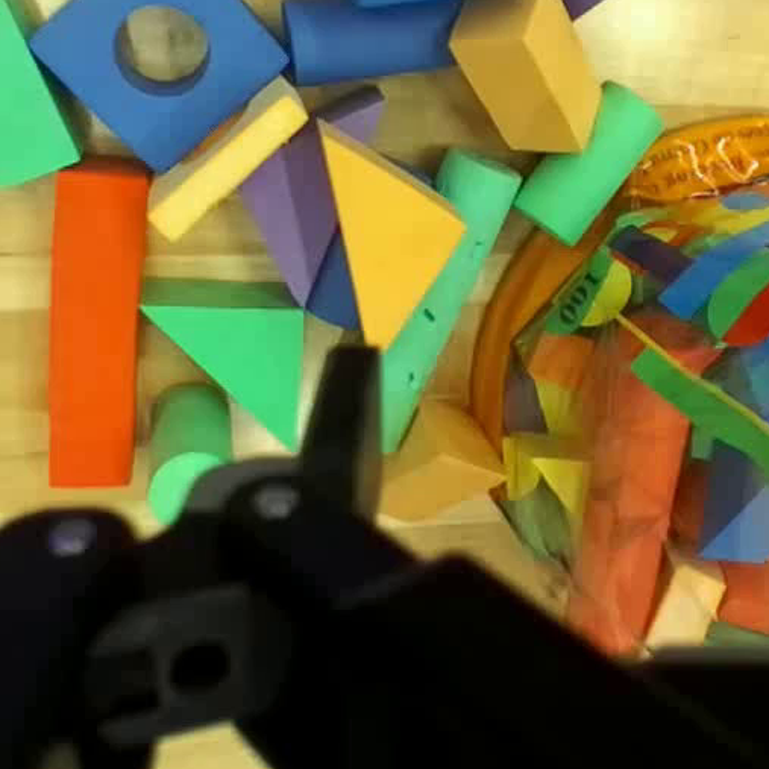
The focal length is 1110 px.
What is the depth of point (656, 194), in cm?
52.7
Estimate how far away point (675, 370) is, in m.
0.425
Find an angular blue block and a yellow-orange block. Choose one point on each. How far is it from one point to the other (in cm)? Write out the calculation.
Angular blue block: pixel (158, 116), depth ≈ 46.5 cm
Yellow-orange block: pixel (516, 40), depth ≈ 45.5 cm
Difference across the image ≈ 15.2 cm
Depth difference = 46.5 - 45.5 = 1.0 cm
Distance = √(difference across the image² + depth difference²) = √(15.2² + 1.0²) = 15.2 cm
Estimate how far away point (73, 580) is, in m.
0.099
